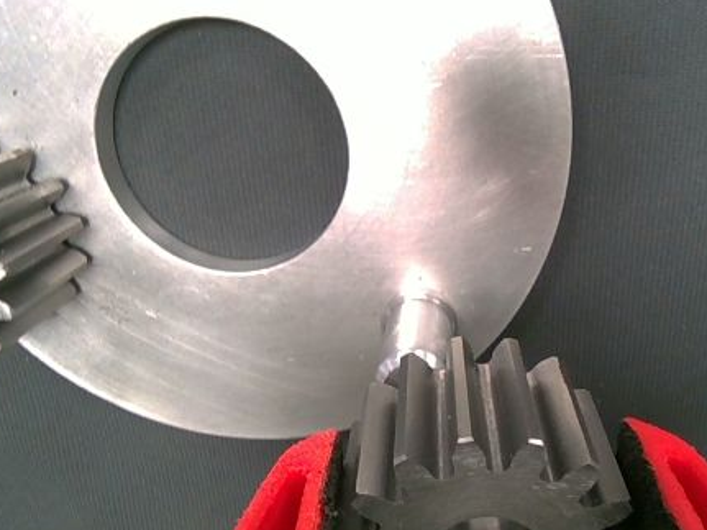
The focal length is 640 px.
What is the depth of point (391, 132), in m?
0.122
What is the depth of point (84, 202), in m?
0.129
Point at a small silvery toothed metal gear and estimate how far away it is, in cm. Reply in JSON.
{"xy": [484, 479], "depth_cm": 7.9}
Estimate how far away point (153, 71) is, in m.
0.125
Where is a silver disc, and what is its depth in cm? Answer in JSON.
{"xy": [427, 23], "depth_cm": 11.4}
